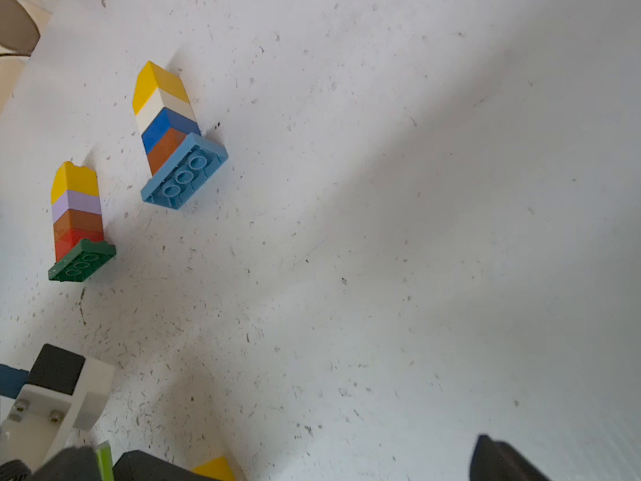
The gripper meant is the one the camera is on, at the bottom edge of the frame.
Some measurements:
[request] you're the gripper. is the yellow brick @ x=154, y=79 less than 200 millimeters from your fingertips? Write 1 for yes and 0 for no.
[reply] 0
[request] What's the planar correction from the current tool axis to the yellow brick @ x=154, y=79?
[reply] left 99 millimeters, up 63 millimeters
